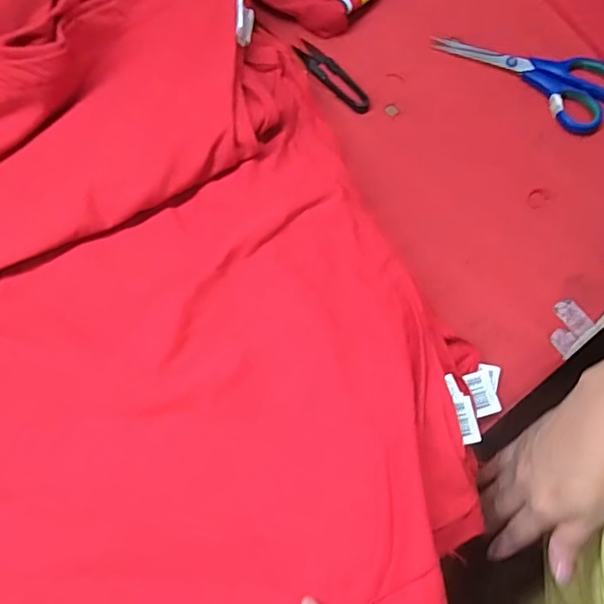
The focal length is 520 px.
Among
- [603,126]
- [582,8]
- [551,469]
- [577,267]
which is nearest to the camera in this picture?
[551,469]

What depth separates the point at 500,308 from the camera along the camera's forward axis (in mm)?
409

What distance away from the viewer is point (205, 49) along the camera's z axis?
0.44 meters

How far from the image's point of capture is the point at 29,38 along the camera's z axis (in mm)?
415

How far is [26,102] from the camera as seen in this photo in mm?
428

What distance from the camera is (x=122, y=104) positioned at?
44.8 centimetres

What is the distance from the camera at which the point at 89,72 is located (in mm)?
459

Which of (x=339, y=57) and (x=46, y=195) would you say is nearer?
(x=46, y=195)

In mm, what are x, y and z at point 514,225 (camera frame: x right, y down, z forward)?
(184, -66, 434)

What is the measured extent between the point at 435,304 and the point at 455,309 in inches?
0.70

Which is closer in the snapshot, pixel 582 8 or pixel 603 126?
pixel 603 126

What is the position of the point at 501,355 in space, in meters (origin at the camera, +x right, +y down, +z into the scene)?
(0.159, 0.043, 0.394)

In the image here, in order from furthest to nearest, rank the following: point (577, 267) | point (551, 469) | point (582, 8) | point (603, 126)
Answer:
point (582, 8), point (603, 126), point (577, 267), point (551, 469)

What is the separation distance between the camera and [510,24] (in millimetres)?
523

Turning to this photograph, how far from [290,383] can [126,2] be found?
35.6cm

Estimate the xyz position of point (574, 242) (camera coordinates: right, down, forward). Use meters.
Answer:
(0.235, -0.050, 0.427)

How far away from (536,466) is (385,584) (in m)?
0.13

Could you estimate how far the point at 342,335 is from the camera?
383 millimetres

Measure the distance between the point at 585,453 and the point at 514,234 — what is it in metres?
0.19

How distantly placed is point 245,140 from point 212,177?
4.1cm

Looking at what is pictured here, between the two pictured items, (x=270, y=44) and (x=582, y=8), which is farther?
(x=582, y=8)

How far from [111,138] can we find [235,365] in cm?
21.2

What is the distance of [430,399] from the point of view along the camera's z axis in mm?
354
